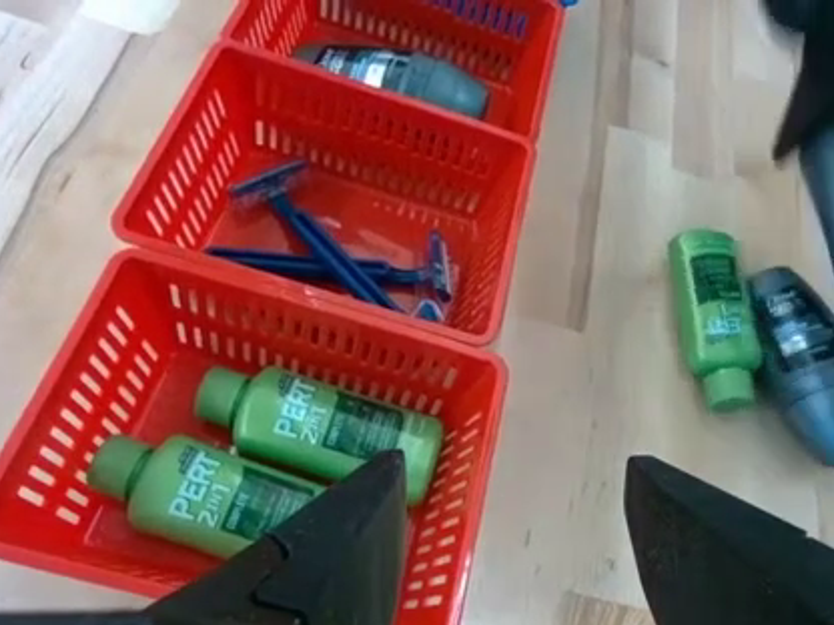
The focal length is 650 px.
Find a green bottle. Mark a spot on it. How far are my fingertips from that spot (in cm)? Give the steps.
Where the fingertips would meet: at (518, 481), depth ≈ 11.0 cm
Green bottle: at (714, 317), depth ≈ 33.1 cm
Forward = object depth − fingertip depth = 33.1 − 11.0 = 22.1 cm
Right of the fingertips ≈ 12.1 cm
Down from the fingertips ≈ -4.5 cm
Distance = √(forward² + right² + down²) = √(22.1² + 12.1² + (-4.5)²) = 25.6 cm
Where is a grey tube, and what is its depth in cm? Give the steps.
Pixel: (403, 79)
Edge pixels: (325, 47), (485, 97)
Size in the image = √((485 − 325)² + (97 − 47)²) = 168 px
Real size ≈ 8.7 cm
Distance from the camera = focal length × real size ÷ size in the image = 650 × 8.7 ÷ 168 = 33.7 cm
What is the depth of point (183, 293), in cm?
25.0
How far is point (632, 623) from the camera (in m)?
0.289
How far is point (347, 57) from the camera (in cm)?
32.3
